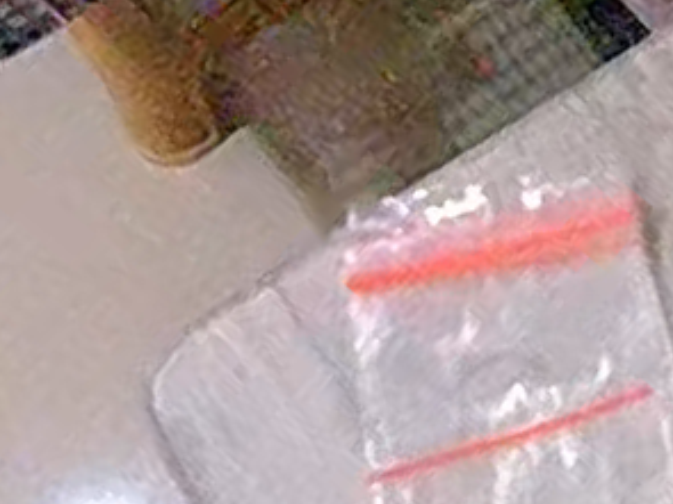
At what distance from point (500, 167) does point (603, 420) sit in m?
0.093

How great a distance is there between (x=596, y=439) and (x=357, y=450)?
3.11 inches

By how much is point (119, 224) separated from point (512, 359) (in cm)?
79.3

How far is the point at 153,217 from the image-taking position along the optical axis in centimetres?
126.8

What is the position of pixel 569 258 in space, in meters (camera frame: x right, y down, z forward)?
(0.078, 0.002, 0.504)

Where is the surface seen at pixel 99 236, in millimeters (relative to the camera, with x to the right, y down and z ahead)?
(-190, -13, 1245)

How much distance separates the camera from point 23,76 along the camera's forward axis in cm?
119.5

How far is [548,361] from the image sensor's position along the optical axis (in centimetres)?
50.0

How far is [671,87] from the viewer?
52.1 cm

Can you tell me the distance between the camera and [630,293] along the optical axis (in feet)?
1.635

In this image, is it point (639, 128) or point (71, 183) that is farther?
point (71, 183)

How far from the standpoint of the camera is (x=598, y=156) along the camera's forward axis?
0.515 m

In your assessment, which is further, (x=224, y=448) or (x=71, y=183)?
(x=71, y=183)

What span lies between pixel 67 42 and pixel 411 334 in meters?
0.761

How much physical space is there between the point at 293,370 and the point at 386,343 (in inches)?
1.29

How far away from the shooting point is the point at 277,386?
1.688 feet

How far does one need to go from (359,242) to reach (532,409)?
81mm

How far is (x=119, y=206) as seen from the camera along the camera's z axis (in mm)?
1261

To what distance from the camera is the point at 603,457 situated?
0.494 meters

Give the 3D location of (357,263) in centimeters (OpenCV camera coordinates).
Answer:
(0.7, 0.4, 51.4)

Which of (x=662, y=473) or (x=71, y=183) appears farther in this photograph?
(x=71, y=183)
